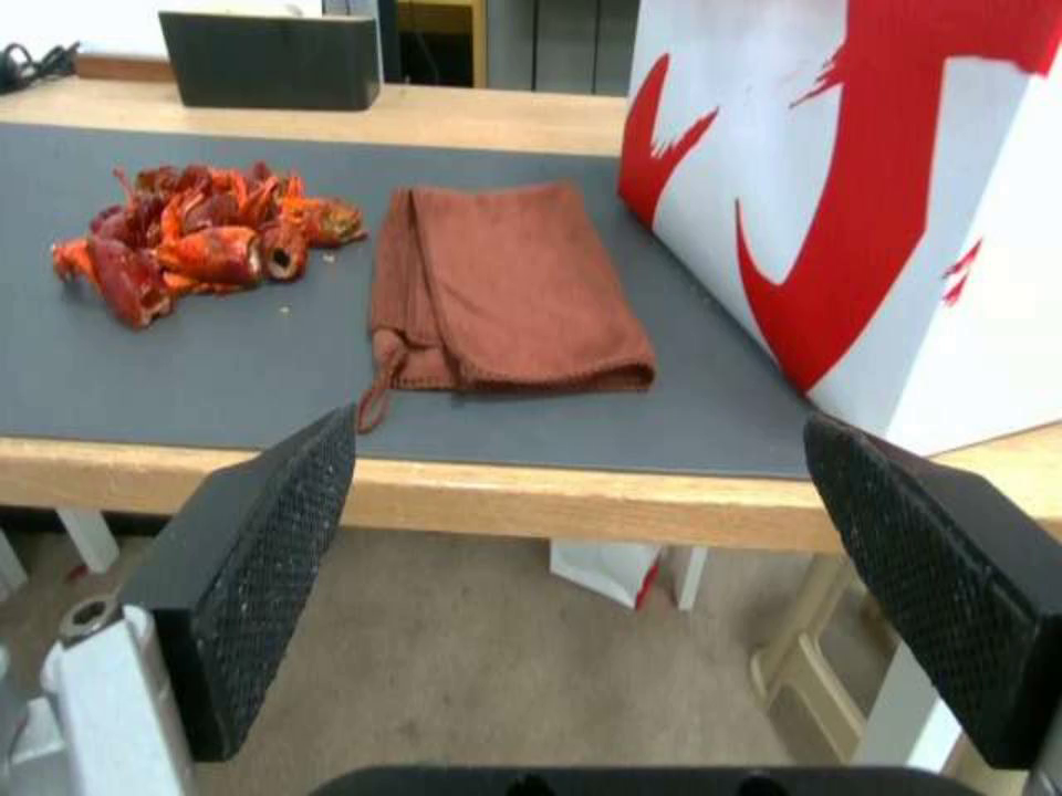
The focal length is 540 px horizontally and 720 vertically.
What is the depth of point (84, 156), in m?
0.514
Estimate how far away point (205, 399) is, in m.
0.264
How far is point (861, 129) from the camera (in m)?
0.240
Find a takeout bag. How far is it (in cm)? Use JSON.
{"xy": [846, 161], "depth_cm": 24.7}
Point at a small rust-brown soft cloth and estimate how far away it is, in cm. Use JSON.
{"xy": [496, 285], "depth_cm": 33.4}
